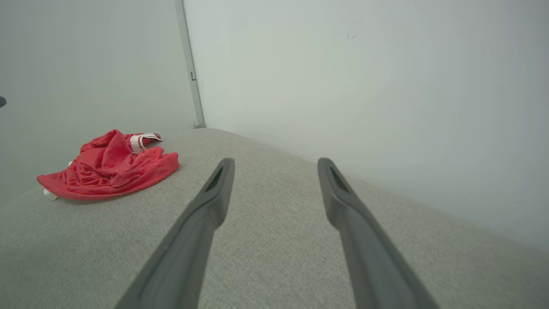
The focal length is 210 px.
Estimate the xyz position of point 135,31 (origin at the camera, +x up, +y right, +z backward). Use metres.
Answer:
(0.412, -0.477, -0.698)

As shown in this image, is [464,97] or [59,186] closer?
[59,186]

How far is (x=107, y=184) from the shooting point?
1.116ft

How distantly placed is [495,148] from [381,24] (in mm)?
325

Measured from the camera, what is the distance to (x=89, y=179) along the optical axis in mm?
351

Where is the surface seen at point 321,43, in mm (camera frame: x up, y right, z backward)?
(267, 118, -514)

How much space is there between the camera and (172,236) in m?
0.065

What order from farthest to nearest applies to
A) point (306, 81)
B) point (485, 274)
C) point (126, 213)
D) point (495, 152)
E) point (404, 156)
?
1. point (306, 81)
2. point (404, 156)
3. point (495, 152)
4. point (126, 213)
5. point (485, 274)

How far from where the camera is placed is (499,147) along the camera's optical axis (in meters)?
0.368

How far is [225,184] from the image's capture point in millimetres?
90

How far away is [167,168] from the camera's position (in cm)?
38.2

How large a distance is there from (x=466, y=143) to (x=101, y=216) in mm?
655

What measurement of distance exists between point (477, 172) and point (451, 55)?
0.773 ft

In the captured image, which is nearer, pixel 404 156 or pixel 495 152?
pixel 495 152

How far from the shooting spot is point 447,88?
39.0cm

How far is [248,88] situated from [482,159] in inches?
25.21

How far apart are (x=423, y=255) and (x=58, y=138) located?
3.145 ft

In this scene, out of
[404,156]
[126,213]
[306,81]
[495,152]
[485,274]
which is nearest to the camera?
[485,274]

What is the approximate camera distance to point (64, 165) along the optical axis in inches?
25.79

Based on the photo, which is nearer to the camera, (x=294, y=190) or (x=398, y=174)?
(x=294, y=190)

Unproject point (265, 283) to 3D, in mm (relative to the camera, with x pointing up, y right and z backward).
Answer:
(-139, -9, -218)

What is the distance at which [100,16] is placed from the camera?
0.614 metres

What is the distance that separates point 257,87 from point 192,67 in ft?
1.255
